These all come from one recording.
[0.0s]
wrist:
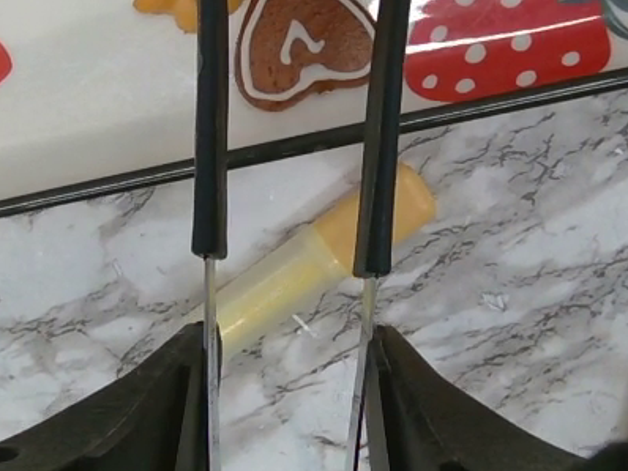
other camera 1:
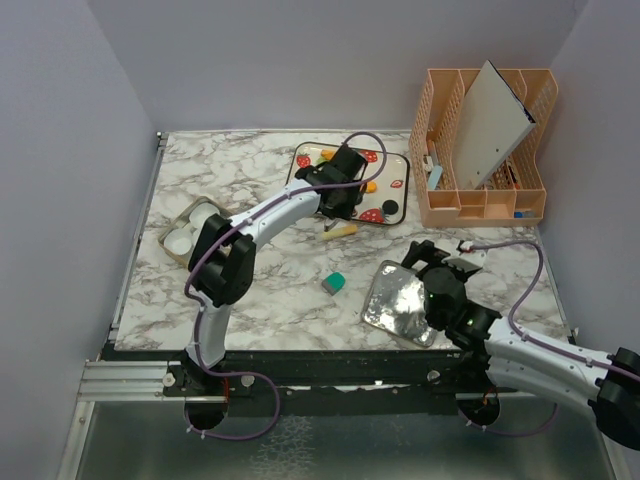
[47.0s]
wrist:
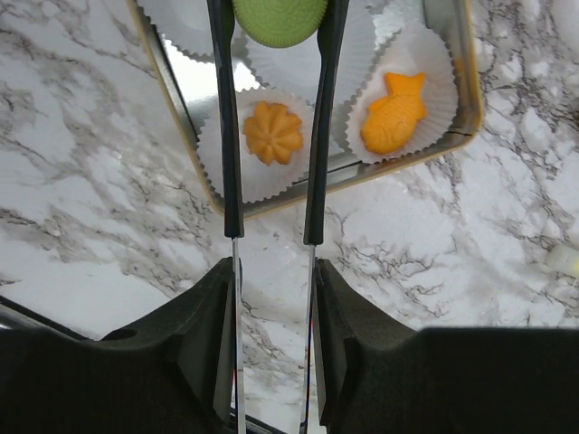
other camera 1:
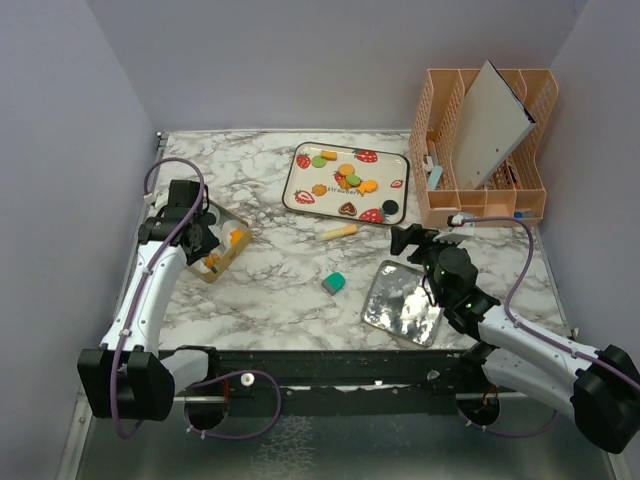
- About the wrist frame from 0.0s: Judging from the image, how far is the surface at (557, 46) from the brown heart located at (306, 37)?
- 3.4 in.
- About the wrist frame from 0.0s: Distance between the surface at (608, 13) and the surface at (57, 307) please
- 9.0 in.
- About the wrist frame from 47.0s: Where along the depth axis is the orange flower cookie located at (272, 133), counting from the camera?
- 9.6 in.
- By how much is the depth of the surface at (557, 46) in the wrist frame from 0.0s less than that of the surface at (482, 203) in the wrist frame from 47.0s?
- 3.6 in.
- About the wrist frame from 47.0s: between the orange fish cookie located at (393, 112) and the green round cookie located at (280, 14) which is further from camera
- The orange fish cookie.
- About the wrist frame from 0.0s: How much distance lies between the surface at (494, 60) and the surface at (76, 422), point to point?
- 7.2 in.
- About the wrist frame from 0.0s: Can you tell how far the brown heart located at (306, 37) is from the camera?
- 8.0 in.
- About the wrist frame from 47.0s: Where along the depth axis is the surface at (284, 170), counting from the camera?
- 10.4 in.
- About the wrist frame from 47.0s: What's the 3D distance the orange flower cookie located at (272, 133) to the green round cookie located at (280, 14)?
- 4.8 in.
